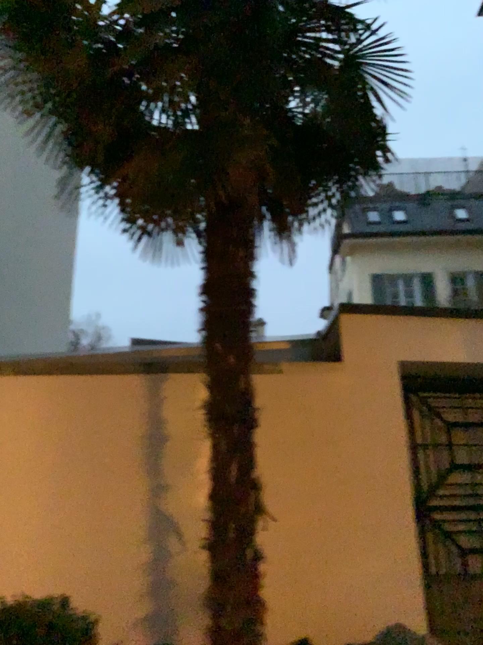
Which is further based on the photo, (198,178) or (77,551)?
(77,551)

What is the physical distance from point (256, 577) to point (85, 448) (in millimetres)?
1475

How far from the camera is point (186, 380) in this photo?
387 centimetres

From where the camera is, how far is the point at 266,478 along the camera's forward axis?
12.1 ft

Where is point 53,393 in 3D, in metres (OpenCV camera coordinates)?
(-1.31, 0.54, 3.76)

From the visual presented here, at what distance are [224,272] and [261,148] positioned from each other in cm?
76

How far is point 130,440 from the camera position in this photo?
3682mm

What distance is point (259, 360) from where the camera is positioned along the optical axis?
3.33m

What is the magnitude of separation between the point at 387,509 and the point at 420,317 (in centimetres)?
144

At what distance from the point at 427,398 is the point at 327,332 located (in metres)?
1.05

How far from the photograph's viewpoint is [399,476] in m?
3.72

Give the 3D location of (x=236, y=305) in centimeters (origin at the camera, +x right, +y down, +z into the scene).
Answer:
(-2, -6, 323)

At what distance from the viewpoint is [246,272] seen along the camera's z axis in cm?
331

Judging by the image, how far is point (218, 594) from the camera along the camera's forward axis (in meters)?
2.79

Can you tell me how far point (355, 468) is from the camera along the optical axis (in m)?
3.71

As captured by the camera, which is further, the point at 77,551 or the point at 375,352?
the point at 375,352

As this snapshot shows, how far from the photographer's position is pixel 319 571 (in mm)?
3473

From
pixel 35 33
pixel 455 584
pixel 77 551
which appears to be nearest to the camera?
pixel 77 551

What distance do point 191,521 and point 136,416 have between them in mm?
795

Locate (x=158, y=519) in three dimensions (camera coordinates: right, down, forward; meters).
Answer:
(-0.53, 1.32, 3.52)

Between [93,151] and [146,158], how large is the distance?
40 cm

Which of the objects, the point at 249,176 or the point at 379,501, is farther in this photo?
the point at 379,501

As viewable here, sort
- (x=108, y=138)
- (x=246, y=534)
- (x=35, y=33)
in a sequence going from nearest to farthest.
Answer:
(x=246, y=534), (x=108, y=138), (x=35, y=33)
